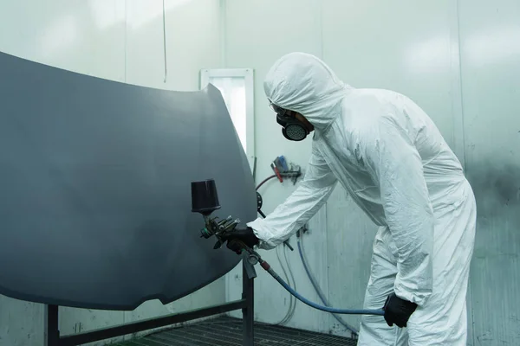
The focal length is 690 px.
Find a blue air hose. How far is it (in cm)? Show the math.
Position in the image: (308, 301)
Edges: (246, 249), (383, 315)
Apparent size = sqrt((383 - 246)**2 + (315 - 249)**2) = 152 px
Actual size ~ 46.2 cm
Depth = focal length * actual size / apparent size = 690 * 46.2 / 152 = 209.7 cm
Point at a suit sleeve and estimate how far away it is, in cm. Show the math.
Position in the image: (403, 206)
Edges: (386, 118), (422, 303)
Apparent size = sqrt((422 - 386)**2 + (303 - 118)**2) = 188 px
Actual size ~ 53.6 cm
Depth = focal length * actual size / apparent size = 690 * 53.6 / 188 = 196.7 cm
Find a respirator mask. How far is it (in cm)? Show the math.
Position in the image: (289, 124)
Edges: (271, 103), (303, 138)
Apparent size = sqrt((303 - 271)**2 + (138 - 103)**2) = 47 px
Actual size ~ 15.3 cm
Depth = focal length * actual size / apparent size = 690 * 15.3 / 47 = 224.6 cm
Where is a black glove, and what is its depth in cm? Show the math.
Position in the image: (240, 239)
Edges: (223, 240), (256, 236)
Apparent size = sqrt((256 - 223)**2 + (240 - 236)**2) = 33 px
Actual size ~ 11.0 cm
Depth = focal length * actual size / apparent size = 690 * 11.0 / 33 = 230.0 cm
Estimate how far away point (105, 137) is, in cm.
219.6
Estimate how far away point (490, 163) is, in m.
2.71
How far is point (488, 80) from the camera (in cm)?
271.2
